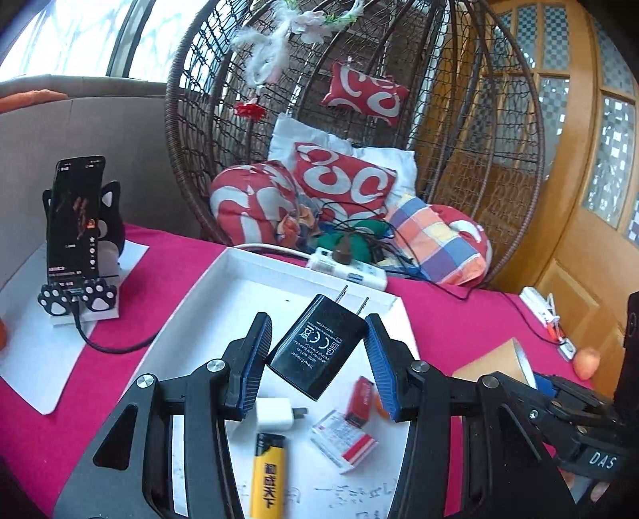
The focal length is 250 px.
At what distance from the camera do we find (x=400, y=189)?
836mm

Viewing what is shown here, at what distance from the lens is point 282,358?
10.2 cm

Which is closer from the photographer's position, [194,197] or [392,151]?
[194,197]

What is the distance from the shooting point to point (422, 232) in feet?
2.02

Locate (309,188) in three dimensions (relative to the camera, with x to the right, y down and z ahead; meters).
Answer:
(-0.019, -0.224, 0.733)

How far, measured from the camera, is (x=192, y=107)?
38.8 cm

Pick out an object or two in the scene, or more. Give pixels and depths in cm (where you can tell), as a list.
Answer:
- yellow lighter (266, 475)
- black charger (318, 347): 10.5 cm
- white tray (224, 276): 31.2 cm

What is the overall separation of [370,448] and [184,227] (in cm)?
83.9

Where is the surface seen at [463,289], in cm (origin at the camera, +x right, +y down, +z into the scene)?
(33.6, 6.5, 48.7)

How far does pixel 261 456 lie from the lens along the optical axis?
140 mm

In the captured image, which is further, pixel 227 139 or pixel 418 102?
pixel 418 102

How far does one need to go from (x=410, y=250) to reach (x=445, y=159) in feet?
1.61

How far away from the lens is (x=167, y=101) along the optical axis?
0.29 metres

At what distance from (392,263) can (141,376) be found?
0.57 metres

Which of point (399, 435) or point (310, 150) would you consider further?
point (310, 150)

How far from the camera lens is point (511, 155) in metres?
0.56

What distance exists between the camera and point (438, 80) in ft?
2.16

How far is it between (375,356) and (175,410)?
0.08 meters
